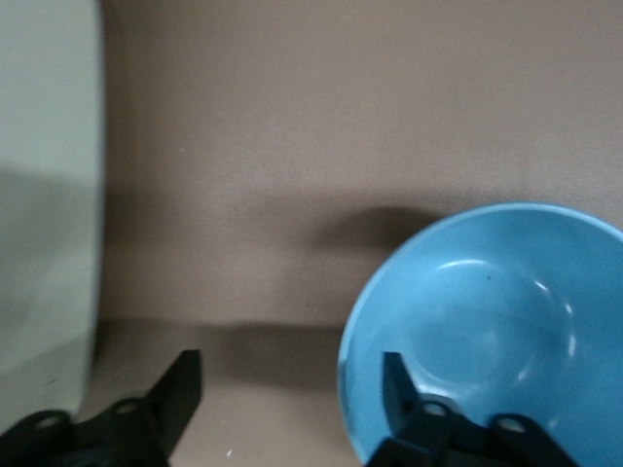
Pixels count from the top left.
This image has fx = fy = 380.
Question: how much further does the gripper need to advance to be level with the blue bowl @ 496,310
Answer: 2.0 cm

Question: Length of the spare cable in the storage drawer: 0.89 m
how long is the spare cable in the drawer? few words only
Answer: 0.89 m

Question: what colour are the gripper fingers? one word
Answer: Black

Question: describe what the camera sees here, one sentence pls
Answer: A shiny blue bowl sits at the lower right on a brownish surface, with a pale curved-edged object at the left and two dark gripper fingers at the bottom.

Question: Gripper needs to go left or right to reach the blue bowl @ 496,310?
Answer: Right

